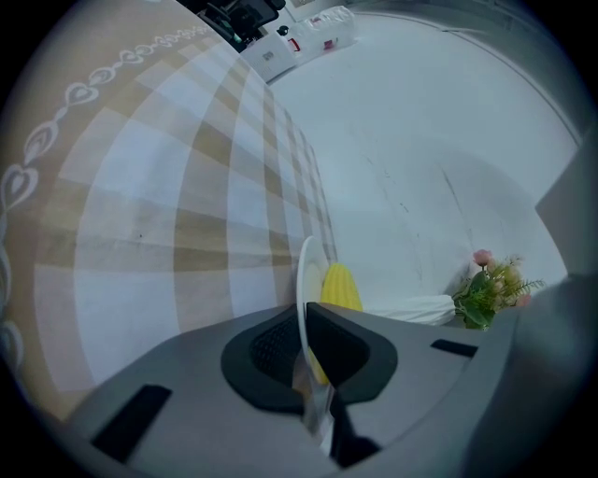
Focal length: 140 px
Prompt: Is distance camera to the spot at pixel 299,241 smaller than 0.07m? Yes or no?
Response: no

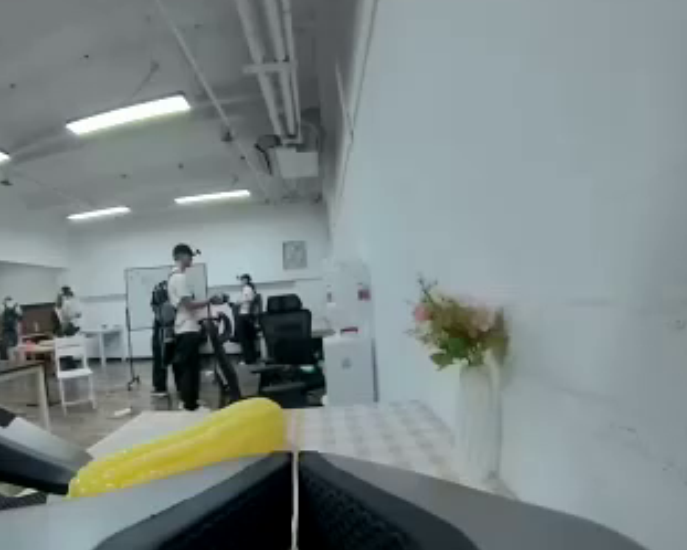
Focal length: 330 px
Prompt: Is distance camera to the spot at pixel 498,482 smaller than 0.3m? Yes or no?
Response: no

